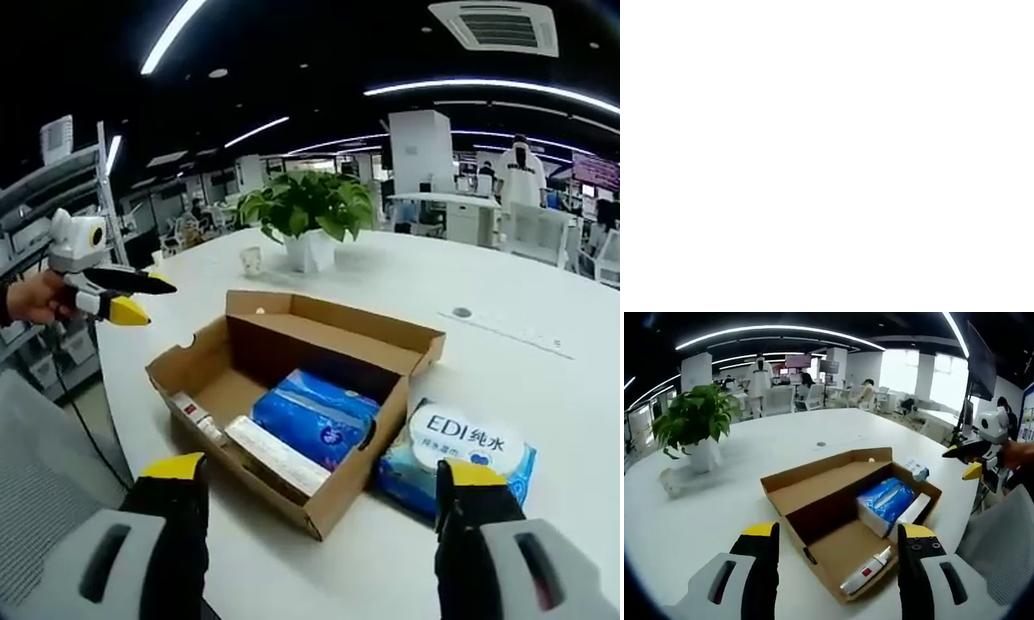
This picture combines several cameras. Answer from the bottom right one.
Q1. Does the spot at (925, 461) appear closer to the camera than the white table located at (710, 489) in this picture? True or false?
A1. false

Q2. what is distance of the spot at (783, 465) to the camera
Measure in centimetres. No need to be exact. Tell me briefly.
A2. The spot at (783, 465) lies at roughly 48 centimetres from the camera.

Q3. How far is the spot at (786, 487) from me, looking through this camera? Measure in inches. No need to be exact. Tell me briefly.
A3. Seen from the camera, the spot at (786, 487) lies at a depth of 14 inches.

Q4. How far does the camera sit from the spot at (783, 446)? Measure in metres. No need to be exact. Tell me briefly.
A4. The estimated depth of the spot at (783, 446) from the camera is 0.59 metres.

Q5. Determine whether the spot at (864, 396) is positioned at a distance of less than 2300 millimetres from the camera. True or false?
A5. false

